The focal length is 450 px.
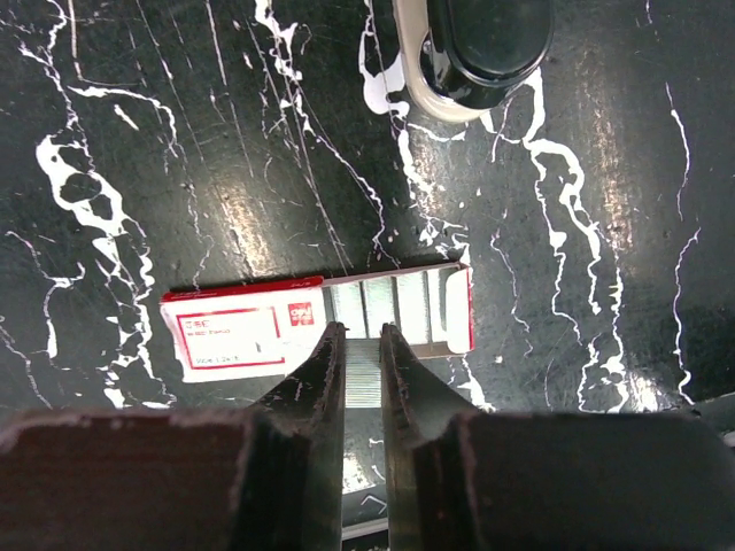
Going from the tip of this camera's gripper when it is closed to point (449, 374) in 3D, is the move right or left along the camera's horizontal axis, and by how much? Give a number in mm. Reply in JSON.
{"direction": "right", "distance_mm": 38}

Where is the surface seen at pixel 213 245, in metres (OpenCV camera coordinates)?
(-0.066, -0.015, 0.187)

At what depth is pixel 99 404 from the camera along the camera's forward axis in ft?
0.70

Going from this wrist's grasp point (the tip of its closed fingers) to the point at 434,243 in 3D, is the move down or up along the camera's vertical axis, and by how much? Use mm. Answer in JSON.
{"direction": "up", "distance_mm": 35}

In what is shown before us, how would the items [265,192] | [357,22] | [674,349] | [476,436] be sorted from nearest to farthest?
[476,436] → [357,22] → [265,192] → [674,349]

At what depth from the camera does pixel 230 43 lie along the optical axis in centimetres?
16.1

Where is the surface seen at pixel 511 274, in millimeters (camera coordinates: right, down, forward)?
(59, -2, 192)

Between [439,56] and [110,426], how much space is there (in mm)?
121

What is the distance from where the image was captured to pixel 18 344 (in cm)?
20.3

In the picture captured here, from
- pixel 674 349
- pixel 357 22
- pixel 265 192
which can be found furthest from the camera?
pixel 674 349

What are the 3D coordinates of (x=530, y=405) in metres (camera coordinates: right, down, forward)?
(0.076, 0.060, 0.215)

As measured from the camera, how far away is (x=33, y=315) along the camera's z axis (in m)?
0.20

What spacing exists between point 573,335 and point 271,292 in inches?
5.30

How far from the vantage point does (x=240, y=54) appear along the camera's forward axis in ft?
0.53

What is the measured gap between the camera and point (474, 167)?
0.579ft

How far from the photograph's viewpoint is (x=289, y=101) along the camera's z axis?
0.551ft

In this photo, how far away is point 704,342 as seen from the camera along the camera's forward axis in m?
0.20

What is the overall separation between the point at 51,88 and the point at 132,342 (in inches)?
4.21

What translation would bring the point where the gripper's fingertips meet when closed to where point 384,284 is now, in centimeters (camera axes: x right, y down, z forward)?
(0.7, -1.8, 3.8)

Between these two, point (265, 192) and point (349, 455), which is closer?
point (265, 192)

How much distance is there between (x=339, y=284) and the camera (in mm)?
183

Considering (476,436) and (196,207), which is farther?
(196,207)

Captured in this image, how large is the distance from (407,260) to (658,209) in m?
0.10

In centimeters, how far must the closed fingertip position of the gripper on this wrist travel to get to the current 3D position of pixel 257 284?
6.6

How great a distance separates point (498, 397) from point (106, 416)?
0.659ft

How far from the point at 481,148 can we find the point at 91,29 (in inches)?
5.87

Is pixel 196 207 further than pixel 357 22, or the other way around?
pixel 196 207
